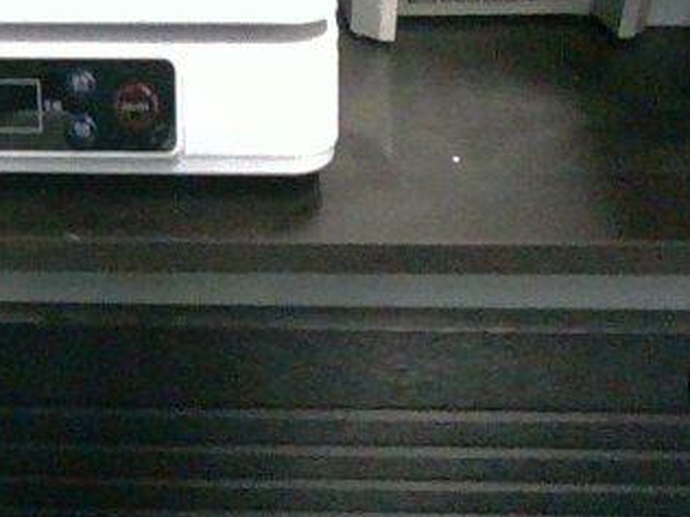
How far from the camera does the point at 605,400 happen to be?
0.39 m

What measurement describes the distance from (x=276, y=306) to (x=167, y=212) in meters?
0.06

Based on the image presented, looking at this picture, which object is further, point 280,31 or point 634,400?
point 634,400

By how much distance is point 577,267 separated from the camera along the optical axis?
1.167 feet

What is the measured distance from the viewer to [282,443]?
0.39 metres

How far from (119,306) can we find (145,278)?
0.056 ft

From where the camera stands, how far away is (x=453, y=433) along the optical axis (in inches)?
15.51

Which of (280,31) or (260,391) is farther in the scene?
(260,391)

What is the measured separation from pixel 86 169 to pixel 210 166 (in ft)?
0.16

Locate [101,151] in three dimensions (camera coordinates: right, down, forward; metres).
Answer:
(-0.092, -0.040, 0.324)

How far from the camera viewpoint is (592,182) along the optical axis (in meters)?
0.39

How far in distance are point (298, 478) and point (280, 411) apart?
0.126 ft

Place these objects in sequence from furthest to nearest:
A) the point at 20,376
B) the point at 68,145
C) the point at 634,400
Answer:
the point at 634,400 → the point at 20,376 → the point at 68,145

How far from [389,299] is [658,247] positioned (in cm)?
10.4

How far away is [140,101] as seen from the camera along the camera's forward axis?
317mm

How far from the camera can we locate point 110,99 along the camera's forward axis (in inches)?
12.46

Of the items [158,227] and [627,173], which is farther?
[627,173]

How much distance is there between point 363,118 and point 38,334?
184mm

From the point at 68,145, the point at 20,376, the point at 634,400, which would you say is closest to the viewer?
the point at 68,145

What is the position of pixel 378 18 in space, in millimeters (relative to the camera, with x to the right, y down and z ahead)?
(19, -137, 497)

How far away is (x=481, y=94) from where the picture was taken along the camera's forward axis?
1.509 feet

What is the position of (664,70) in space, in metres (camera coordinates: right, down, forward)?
(0.171, -0.102, 0.492)

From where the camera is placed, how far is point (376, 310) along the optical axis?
0.36 metres
